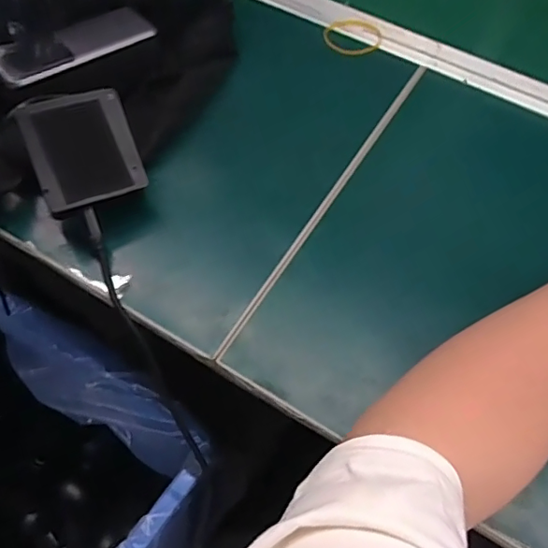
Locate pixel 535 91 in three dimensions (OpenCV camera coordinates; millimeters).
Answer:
(245, -172, 501)

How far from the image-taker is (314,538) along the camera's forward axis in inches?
8.42

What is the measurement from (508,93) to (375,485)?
1.347 feet

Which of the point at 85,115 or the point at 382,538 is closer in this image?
the point at 382,538

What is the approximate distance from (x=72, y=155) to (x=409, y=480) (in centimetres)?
30.5

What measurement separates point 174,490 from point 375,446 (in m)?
0.272

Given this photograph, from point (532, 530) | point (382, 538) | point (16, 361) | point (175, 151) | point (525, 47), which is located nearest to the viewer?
point (382, 538)

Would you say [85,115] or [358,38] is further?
[358,38]

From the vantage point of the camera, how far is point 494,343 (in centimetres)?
34.2

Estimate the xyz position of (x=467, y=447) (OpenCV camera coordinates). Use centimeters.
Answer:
(12.0, 10.8, 33.3)

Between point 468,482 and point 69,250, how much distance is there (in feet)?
1.050

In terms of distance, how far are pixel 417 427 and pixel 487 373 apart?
0.056m

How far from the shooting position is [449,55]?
0.522 m

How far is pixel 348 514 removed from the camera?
0.214 meters

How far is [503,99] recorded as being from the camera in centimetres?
49.4

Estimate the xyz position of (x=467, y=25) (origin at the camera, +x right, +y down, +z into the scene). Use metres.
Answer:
(0.366, -0.471, 1.011)

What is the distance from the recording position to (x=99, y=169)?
0.384 metres

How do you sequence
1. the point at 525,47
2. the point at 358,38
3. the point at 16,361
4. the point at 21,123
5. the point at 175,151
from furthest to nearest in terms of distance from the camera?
1. the point at 525,47
2. the point at 16,361
3. the point at 358,38
4. the point at 175,151
5. the point at 21,123

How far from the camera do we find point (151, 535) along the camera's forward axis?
447mm

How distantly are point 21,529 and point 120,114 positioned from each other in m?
0.522

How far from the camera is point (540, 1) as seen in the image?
2.957 ft

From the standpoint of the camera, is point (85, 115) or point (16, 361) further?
point (16, 361)

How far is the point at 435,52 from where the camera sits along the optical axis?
1.713 ft
